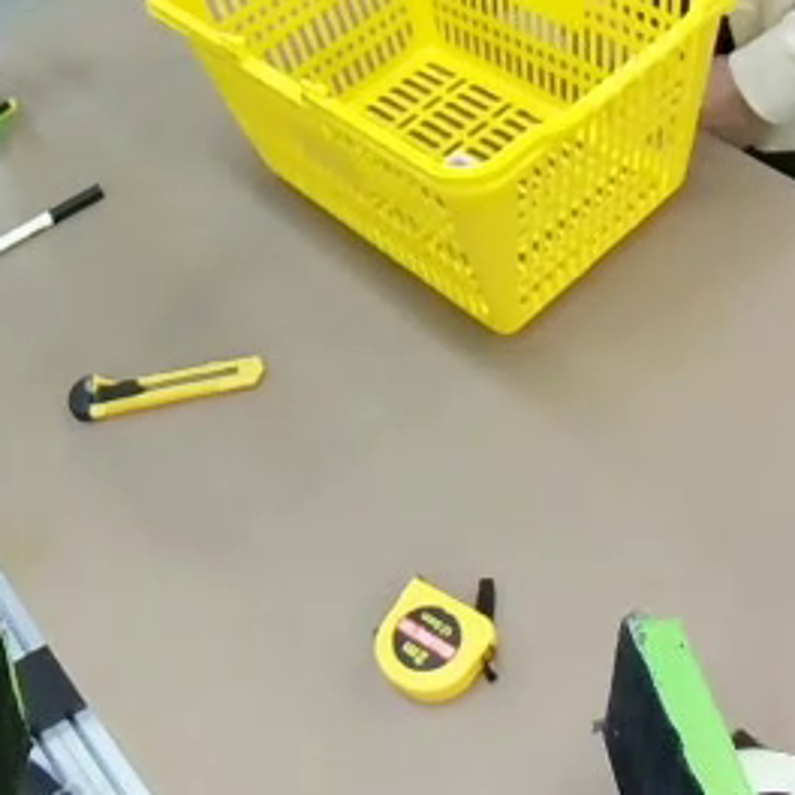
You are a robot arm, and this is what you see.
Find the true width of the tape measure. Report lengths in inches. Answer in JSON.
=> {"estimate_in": 2.6}
